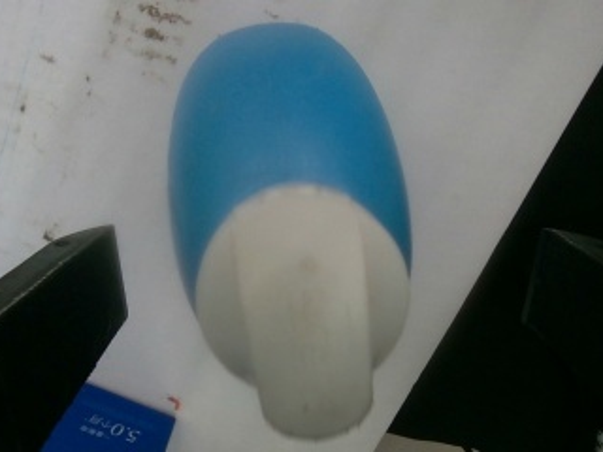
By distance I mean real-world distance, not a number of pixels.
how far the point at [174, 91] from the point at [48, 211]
That's roughly 4.2 inches.
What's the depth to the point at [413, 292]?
It's about 10.5 inches away.
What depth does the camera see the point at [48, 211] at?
Maybe 9.3 inches.
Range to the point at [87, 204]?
Estimated at 9.4 inches.
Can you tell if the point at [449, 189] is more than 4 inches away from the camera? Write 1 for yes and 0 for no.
1
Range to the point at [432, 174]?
9.8 inches.
